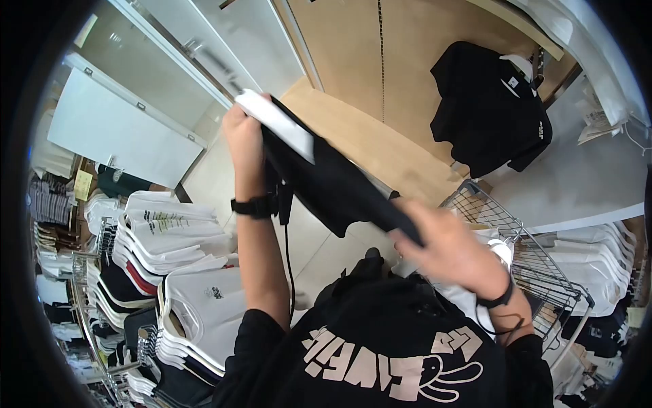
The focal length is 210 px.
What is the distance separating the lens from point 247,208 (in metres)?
0.30

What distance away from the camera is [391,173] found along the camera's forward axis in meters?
1.34

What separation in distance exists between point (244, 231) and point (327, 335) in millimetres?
200

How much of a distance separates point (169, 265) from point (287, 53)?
1642 millimetres

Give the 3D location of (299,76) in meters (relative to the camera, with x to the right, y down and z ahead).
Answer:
(-0.395, -1.184, 1.546)

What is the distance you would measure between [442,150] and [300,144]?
135.6 centimetres

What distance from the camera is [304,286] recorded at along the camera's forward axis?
1.50m

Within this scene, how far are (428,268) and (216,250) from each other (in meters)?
1.11

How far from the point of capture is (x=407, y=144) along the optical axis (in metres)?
1.37

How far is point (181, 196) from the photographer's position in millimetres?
1888

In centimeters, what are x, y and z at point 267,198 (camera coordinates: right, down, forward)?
(-12.7, -2.0, 32.8)

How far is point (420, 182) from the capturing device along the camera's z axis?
1.38 meters

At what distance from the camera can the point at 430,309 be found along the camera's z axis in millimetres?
299

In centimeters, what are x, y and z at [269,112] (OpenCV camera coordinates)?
(-7.8, -10.3, 19.2)

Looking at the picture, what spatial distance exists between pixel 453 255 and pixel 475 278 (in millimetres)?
48

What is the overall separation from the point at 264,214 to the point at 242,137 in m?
0.13

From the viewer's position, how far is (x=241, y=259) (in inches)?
12.07

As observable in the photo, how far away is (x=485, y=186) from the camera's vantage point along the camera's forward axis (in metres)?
1.32
